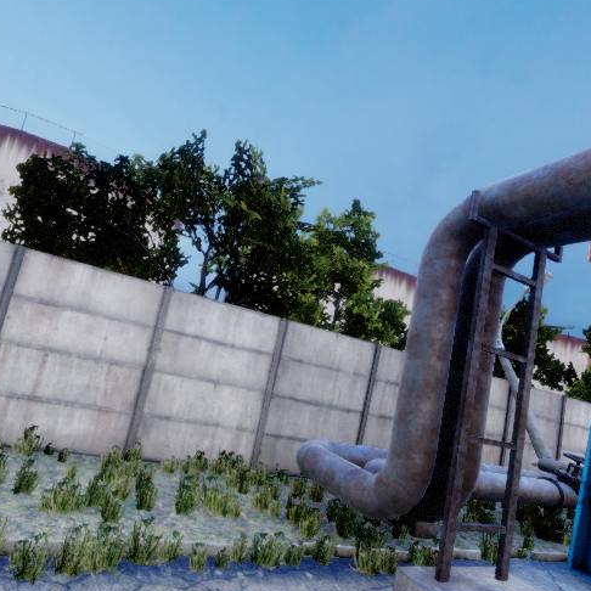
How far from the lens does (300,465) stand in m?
6.90

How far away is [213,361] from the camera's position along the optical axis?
28.7ft

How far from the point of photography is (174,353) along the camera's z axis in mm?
8356

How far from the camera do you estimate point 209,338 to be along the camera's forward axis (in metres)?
8.76

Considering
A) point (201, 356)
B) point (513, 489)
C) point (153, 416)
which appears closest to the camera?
point (513, 489)

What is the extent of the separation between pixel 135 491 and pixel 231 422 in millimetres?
3191

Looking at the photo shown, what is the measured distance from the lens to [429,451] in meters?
5.02

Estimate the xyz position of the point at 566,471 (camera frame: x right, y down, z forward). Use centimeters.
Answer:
(674, 445, 1022)

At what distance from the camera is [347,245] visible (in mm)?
18011

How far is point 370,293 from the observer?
1917 cm

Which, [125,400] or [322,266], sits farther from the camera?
[322,266]

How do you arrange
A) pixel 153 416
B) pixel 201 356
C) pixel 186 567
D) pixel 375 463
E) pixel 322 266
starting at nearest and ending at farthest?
pixel 186 567, pixel 375 463, pixel 153 416, pixel 201 356, pixel 322 266

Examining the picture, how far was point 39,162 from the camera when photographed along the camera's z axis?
1053 cm

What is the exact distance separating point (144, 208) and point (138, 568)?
378 inches

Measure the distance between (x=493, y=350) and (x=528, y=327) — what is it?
2.58ft

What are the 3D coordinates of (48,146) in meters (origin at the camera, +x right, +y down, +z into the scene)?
(-40.55, -24.24, 61.35)

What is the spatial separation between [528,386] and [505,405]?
9.30m

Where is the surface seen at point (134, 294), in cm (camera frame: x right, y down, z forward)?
(-346, 0, 806)

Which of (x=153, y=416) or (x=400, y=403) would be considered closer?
(x=400, y=403)

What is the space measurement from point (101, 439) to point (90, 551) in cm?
406

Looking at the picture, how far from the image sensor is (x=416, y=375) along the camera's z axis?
5233 mm

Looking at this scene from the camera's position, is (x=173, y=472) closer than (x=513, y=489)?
No

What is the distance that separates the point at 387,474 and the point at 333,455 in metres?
1.56
